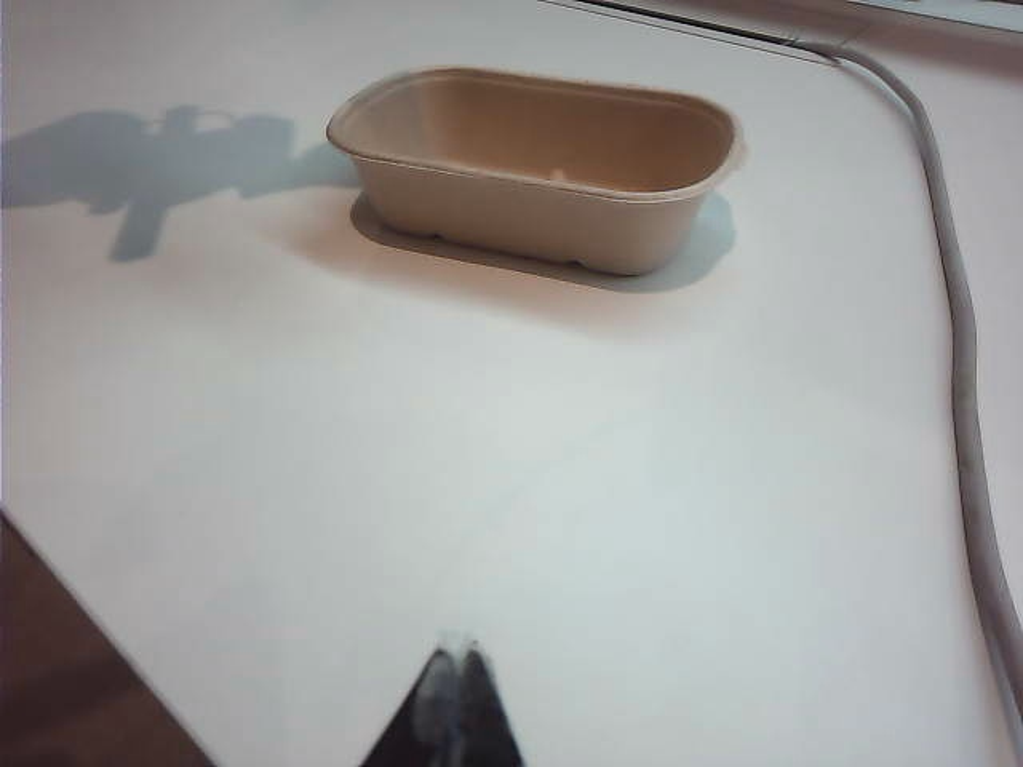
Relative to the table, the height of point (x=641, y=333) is 0.0 centimeters.
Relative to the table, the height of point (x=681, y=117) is 4.2 centimeters.
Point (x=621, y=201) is 4.6 centimeters above the table.
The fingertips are 9.9 centimeters off the table.
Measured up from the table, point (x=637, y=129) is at 3.2 centimeters.
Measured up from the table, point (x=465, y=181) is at 4.3 centimeters.
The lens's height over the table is 19.1 centimeters.
